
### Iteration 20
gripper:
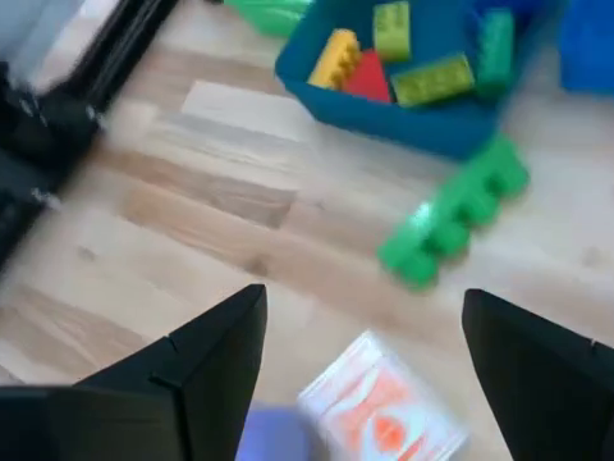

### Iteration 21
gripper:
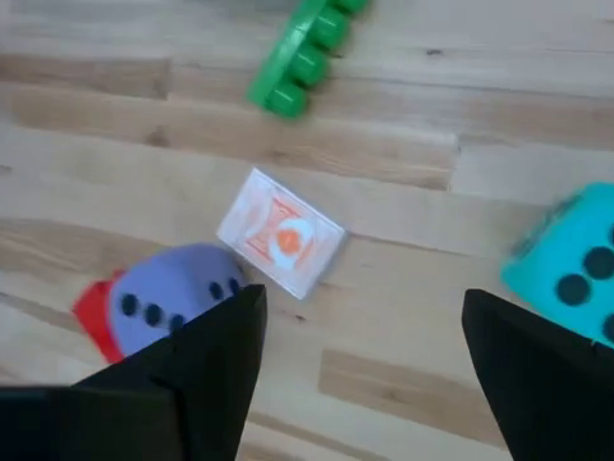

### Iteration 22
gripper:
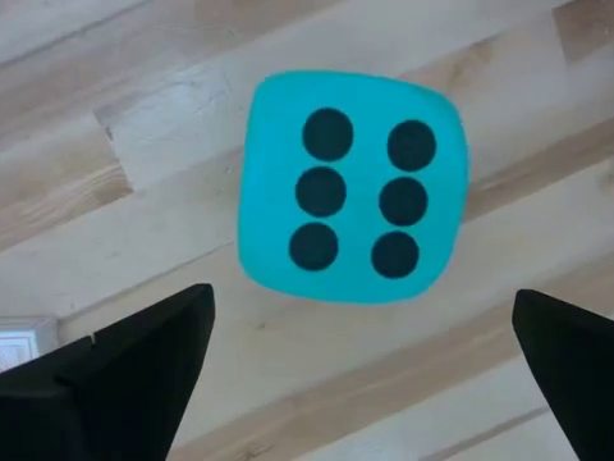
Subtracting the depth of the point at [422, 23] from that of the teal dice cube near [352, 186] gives -66 millimetres.
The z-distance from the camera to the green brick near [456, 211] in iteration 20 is 291 millimetres.
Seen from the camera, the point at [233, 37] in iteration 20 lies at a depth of 478 millimetres.
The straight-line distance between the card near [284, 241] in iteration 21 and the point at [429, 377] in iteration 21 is 150 millimetres.
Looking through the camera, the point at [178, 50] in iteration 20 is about 503 millimetres away.
